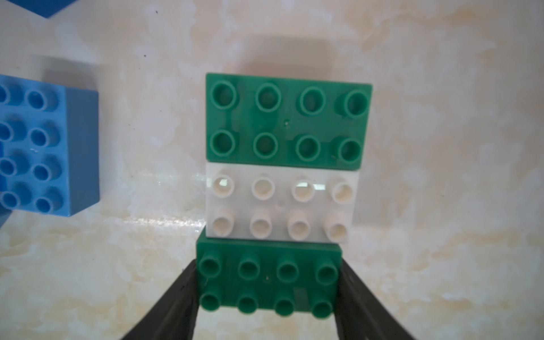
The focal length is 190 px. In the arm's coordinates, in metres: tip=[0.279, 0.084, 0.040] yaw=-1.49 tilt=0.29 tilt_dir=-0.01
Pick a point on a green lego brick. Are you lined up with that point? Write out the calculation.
Green lego brick: pixel (268, 264)
Spot straight below the gripper: (267, 273)
Offset right in the image ≈ 0.000 m
Offset up in the image ≈ 0.012 m
Image right, in the arm's axes = (cos(yaw), sin(yaw)) = (cos(-1.49), sin(-1.49)) = (0.081, -0.997)
Image up, in the arm's axes = (-sin(yaw), cos(yaw)) = (0.997, 0.081)
Move = offset right × image right + offset up × image up = 0.000 × (0.081, -0.997) + 0.012 × (0.997, 0.081) = (0.012, 0.001) m
Target = tip + move = (0.279, 0.084) + (0.012, 0.001) = (0.291, 0.085) m
Distance to move = √(0.012² + 0.001²) = 0.012 m
Lined up (within 0.02 m)? 0.012 < 0.02, so yes
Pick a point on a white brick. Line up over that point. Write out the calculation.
White brick: pixel (279, 205)
Spot straight below the gripper: (267, 273)
Offset right in the image ≈ 0.005 m
Offset up in the image ≈ 0.037 m
Image right, in the arm's axes = (cos(yaw), sin(yaw)) = (cos(-1.49), sin(-1.49)) = (0.081, -0.997)
Image up, in the arm's axes = (-sin(yaw), cos(yaw)) = (0.997, 0.081)
Move = offset right × image right + offset up × image up = 0.005 × (0.081, -0.997) + 0.037 × (0.997, 0.081) = (0.037, -0.002) m
Target = tip + move = (0.279, 0.084) + (0.037, -0.002) = (0.316, 0.082) m
Distance to move = √(0.037² + (-0.002)²) = 0.037 m
Already lined up (within 0.02 m)? 0.037 ≥ 0.02, so no
